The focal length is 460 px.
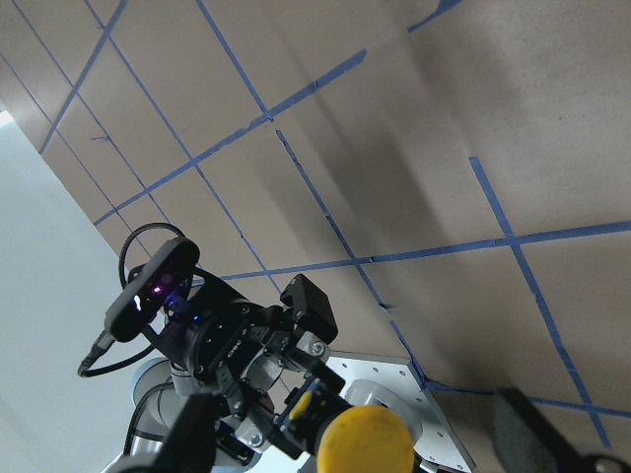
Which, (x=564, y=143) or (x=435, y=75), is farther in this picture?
(x=435, y=75)

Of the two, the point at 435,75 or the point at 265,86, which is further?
the point at 265,86

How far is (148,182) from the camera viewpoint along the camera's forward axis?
0.95 m

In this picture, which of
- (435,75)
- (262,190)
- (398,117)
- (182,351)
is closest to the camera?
(182,351)

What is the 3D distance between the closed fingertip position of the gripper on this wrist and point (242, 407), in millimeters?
134

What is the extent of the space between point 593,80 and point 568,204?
0.381ft

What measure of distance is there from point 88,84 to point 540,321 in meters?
0.85

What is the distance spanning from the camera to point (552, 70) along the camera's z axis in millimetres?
364

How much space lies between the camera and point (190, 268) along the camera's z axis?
1.179 feet

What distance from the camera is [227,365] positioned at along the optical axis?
307 mm

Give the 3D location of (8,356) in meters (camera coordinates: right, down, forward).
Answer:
(-1.022, 0.396, 1.507)

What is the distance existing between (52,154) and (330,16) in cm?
103.6

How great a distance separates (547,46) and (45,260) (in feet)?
5.42

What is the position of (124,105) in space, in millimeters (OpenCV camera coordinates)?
(-345, -234, 821)

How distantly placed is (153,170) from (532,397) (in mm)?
759

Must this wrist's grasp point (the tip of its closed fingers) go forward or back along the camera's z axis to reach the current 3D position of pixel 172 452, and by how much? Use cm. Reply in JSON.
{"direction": "back", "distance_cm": 4.9}

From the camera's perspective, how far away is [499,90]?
40.0cm

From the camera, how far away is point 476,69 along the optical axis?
0.40m

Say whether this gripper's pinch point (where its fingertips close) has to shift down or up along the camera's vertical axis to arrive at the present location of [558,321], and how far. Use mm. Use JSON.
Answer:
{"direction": "down", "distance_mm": 36}

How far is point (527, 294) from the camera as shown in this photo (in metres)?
0.51

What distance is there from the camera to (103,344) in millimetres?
358

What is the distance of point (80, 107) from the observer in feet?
3.08

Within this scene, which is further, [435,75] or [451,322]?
[451,322]

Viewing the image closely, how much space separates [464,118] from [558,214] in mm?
126

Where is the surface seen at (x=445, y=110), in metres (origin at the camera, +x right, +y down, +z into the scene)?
(0.123, -0.121, 0.442)

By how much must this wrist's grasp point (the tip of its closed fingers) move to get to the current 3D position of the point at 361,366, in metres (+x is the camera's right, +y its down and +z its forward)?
(0.066, 0.173, 0.656)

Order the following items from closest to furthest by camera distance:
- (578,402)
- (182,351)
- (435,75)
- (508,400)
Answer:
(508,400)
(182,351)
(435,75)
(578,402)
